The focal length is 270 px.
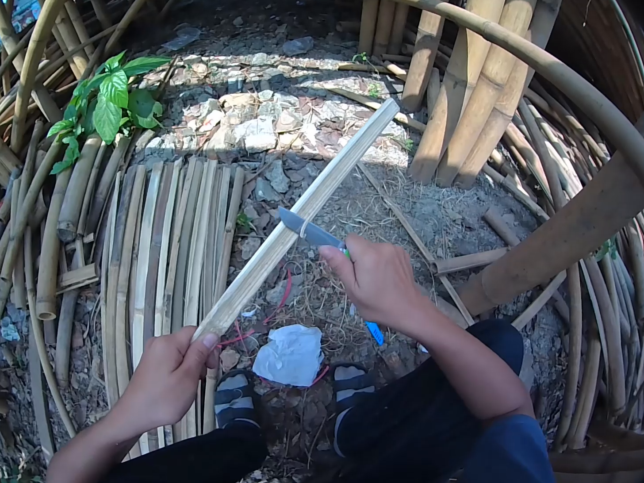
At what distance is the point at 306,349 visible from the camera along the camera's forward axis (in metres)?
0.638

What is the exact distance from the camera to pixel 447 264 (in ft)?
2.159

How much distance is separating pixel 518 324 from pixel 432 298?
12.87 inches

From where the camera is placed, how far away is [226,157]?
2.980 ft

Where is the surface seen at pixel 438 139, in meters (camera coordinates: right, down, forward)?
(0.348, -0.299, 0.709)

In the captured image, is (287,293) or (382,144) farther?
(382,144)

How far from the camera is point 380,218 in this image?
32.57 inches

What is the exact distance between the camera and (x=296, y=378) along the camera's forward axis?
60.1 cm

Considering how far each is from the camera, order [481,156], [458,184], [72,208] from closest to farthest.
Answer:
1. [72,208]
2. [481,156]
3. [458,184]

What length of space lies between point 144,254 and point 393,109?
0.674 m

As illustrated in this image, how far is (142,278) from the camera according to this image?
59.3cm

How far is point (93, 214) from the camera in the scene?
67.4cm

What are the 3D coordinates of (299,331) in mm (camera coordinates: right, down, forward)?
(-53, 215, 629)

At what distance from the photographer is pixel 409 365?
637 millimetres

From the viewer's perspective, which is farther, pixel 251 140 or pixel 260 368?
pixel 251 140

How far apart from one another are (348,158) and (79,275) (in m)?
0.783

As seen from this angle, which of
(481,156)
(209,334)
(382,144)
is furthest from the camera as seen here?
(382,144)

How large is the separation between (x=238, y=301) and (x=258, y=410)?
488mm

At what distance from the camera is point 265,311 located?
0.687 m

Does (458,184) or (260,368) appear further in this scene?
(458,184)

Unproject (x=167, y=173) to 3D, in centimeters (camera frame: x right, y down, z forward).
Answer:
(-47.3, -21.9, 72.9)

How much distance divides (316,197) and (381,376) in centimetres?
55.5

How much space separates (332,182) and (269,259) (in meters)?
0.106
